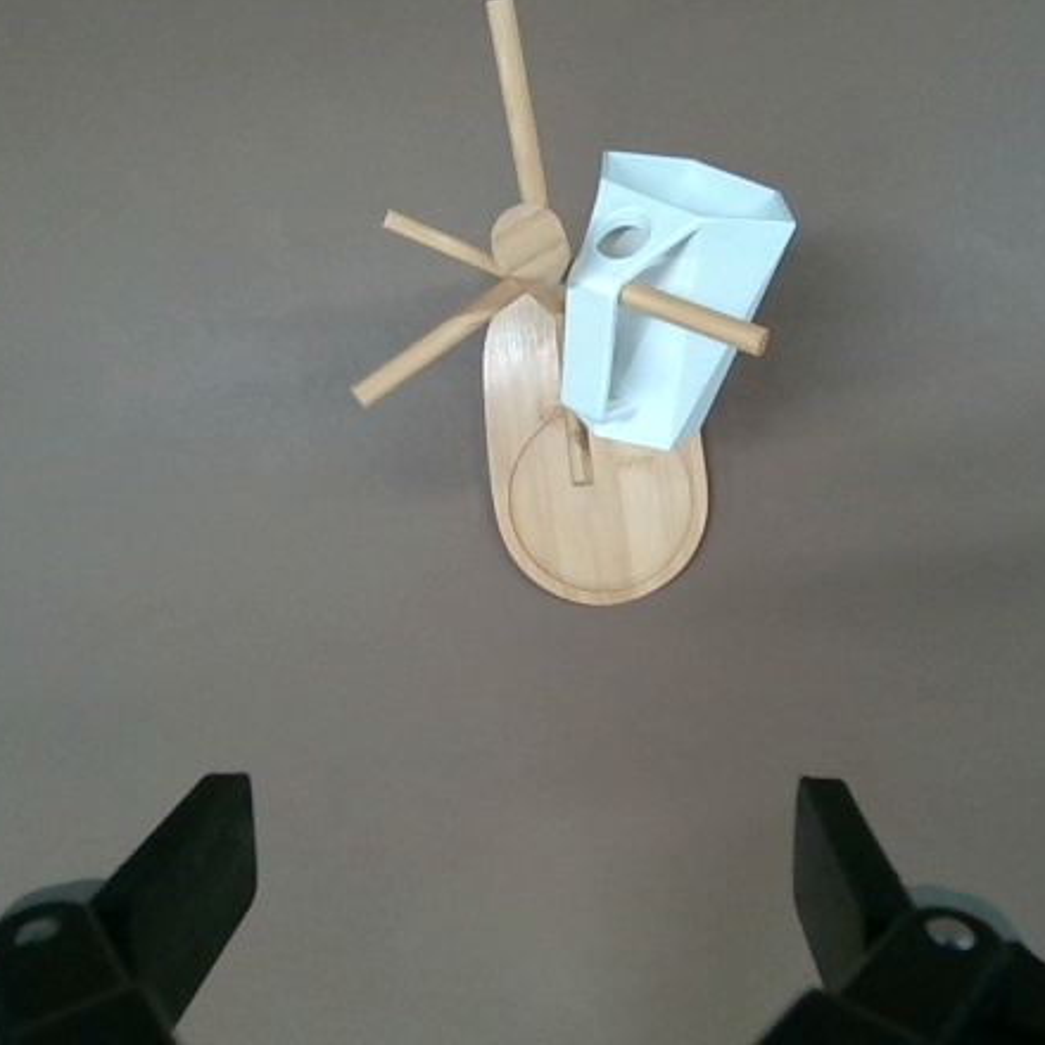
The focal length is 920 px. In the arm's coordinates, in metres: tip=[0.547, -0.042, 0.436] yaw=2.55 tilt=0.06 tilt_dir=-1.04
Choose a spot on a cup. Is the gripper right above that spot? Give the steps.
Cup: at (651, 385)
Spot straight below the gripper: (606, 541)
Offset right in the picture ≈ 0.028 m
Offset up in the picture ≈ 0.089 m
Picture right, in the arm's axes = (cos(yaw), sin(yaw)) = (cos(2.55), sin(2.55)) = (-0.830, 0.558)
Picture up, in the arm's axes = (-sin(yaw), cos(yaw)) = (-0.558, -0.830)
Move = offset right · picture right + offset up · picture up = 0.028 · (-0.830, 0.558) + 0.089 · (-0.558, -0.830) = (-0.073, -0.058) m
Goal = tip + move = (0.547, -0.042) + (-0.073, -0.058) = (0.474, -0.100) m
Distance to move = √((-0.073)² + (-0.058)²) = 0.093 m
Lined up (within 0.02 m)? 0.093 ≥ 0.02, so no
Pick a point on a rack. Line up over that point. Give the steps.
Rack: at (599, 526)
Spot straight below the gripper: (606, 541)
Offset right in the picture ≈ -0.004 m
Offset up in the picture ≈ 0.009 m
Picture right, in the arm's axes = (cos(yaw), sin(yaw)) = (cos(2.55), sin(2.55)) = (-0.830, 0.558)
Picture up, in the arm's axes = (-sin(yaw), cos(yaw)) = (-0.558, -0.830)
Move = offset right · picture right + offset up · picture up = -0.004 · (-0.830, 0.558) + 0.009 · (-0.558, -0.830) = (-0.002, -0.010) m
Goal = tip + move = (0.547, -0.042) + (-0.002, -0.010) = (0.545, -0.052) m
Distance to move = √((-0.002)² + (-0.010)²) = 0.010 m
Already lined up (within 0.02 m)? 0.010 < 0.02, so yes
